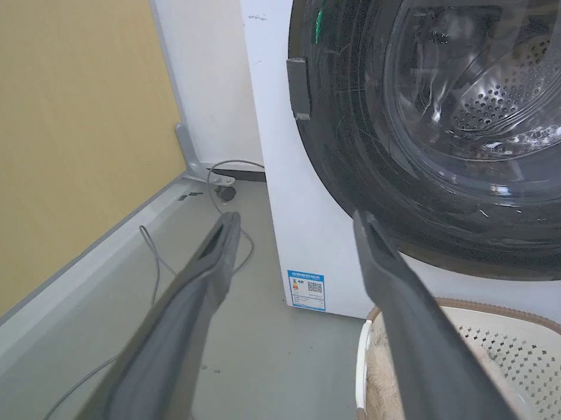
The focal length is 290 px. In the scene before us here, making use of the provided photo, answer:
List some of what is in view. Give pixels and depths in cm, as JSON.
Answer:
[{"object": "door", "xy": [515, 245], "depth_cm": 32.7}]

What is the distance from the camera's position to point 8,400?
0.558m

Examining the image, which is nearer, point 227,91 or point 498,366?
point 498,366

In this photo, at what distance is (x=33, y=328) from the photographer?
68.5 centimetres

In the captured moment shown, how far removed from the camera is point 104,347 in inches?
24.95

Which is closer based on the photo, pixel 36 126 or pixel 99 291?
pixel 36 126

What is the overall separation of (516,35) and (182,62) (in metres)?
0.917

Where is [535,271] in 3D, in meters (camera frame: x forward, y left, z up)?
(0.330, -0.322, -0.079)

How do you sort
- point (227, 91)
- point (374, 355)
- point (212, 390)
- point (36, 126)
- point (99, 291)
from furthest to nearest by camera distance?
point (227, 91) → point (99, 291) → point (36, 126) → point (212, 390) → point (374, 355)

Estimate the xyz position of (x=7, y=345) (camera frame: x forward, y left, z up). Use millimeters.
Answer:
(641, 595, -297)

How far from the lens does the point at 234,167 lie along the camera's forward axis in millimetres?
1116

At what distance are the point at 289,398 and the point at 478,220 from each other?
1.374 feet

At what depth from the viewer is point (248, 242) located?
84.3 cm

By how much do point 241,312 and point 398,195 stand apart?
0.457 metres

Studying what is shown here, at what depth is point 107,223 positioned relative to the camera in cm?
83.7

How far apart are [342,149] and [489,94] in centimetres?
18.5

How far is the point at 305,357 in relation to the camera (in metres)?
0.546

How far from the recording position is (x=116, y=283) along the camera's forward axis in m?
0.790
